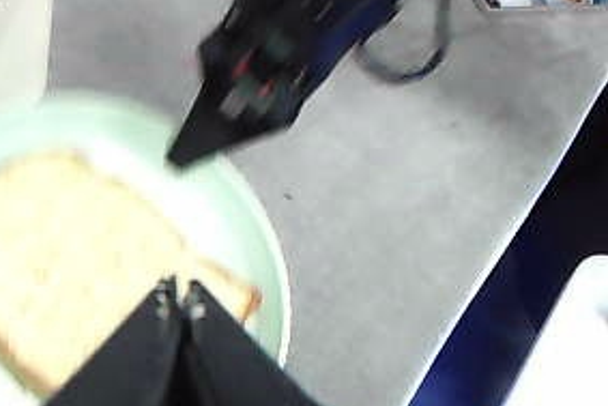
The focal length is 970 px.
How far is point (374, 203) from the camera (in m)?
0.65
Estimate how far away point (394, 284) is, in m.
0.61
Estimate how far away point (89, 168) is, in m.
0.56
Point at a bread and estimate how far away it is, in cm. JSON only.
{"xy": [50, 252], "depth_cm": 51.8}
